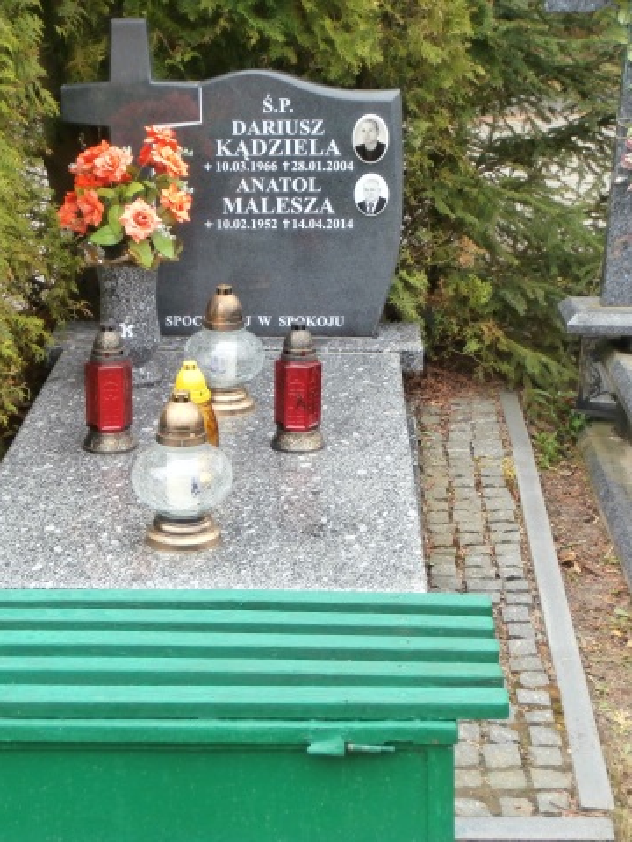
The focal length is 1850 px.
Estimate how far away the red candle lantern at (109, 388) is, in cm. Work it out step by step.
Endpoints: (109, 323), (109, 454)
Actual size: about 27.9 cm
Size in pixels = 454 - 323 = 131 px
Distance from the camera = focal length * actual size / size in pixels = 1850 * 27.9 / 131 = 394.0 cm
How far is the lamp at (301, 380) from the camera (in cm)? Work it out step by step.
Endpoints: (298, 323), (297, 453)
Actual size: about 27.7 cm
Size in pixels = sqrt((298 - 297)^2 + (453 - 323)^2) = 130 px
Distance from the camera = focal length * actual size / size in pixels = 1850 * 27.7 / 130 = 394.2 cm
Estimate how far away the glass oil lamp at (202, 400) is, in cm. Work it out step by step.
Endpoints: (175, 376), (219, 443)
Actual size: about 16.8 cm
Size in pixels = sqrt((219 - 175)^2 + (443 - 376)^2) = 80 px
Distance from the camera = focal length * actual size / size in pixels = 1850 * 16.8 / 80 = 388.5 cm
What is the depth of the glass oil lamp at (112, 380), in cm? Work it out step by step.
Endpoints: (109, 323), (109, 453)
Actual size: about 27.9 cm
Size in pixels = 453 - 323 = 130 px
Distance from the camera = focal length * actual size / size in pixels = 1850 * 27.9 / 130 = 397.0 cm
